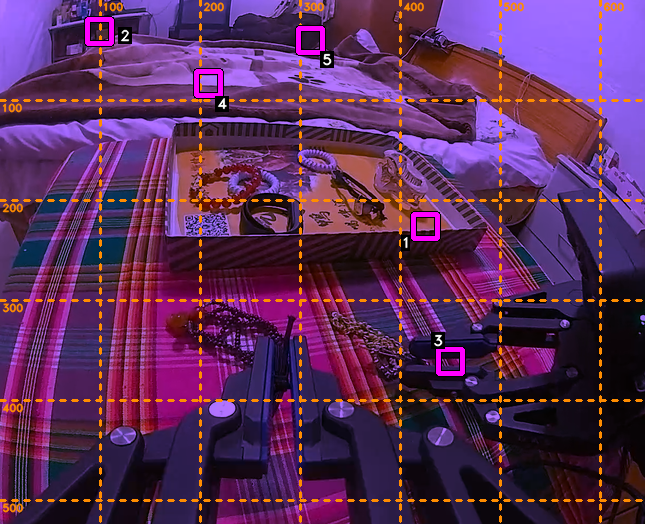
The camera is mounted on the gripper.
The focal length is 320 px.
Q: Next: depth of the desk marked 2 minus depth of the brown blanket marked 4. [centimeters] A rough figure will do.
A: Around 69 cm.
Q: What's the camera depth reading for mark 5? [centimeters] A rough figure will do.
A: Around 210 cm.
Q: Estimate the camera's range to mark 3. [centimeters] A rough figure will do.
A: Around 23 cm.
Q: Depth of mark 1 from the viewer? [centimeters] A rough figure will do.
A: Around 35 cm.
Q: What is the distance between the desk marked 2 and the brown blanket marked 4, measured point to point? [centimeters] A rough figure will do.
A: Around 187 cm.
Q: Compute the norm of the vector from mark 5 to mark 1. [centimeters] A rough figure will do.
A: Around 244 cm.
